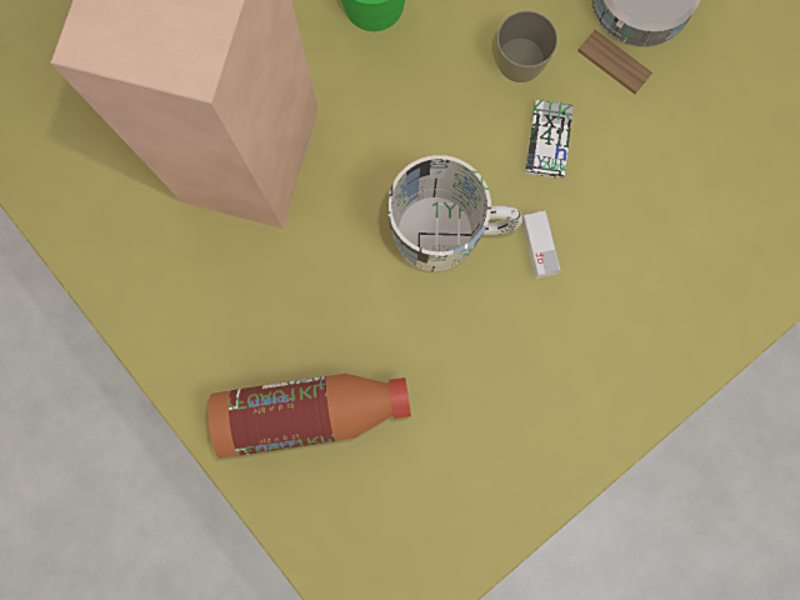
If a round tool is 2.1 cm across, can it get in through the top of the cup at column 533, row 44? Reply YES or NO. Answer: YES.
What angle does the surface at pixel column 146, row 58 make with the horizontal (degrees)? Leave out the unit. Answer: 0
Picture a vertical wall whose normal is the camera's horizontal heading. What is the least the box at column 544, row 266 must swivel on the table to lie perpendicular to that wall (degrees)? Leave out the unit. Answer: 12
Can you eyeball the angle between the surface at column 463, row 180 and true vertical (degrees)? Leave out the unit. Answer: 2
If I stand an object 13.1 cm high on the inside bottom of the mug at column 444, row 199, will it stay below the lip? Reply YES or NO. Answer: NO.
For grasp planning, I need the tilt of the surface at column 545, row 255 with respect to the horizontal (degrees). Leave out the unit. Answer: 0
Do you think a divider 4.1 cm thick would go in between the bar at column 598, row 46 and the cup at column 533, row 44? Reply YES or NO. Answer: NO.
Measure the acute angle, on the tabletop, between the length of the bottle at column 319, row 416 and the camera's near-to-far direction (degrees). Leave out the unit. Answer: 82
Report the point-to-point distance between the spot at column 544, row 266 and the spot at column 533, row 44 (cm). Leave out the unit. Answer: 19.5
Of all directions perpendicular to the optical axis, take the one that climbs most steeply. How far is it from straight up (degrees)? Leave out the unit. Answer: 81
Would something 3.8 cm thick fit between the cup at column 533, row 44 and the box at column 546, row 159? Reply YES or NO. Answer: NO.
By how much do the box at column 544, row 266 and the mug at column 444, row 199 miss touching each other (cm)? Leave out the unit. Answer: 1.7
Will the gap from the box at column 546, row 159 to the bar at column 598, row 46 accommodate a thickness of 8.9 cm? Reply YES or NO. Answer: NO.
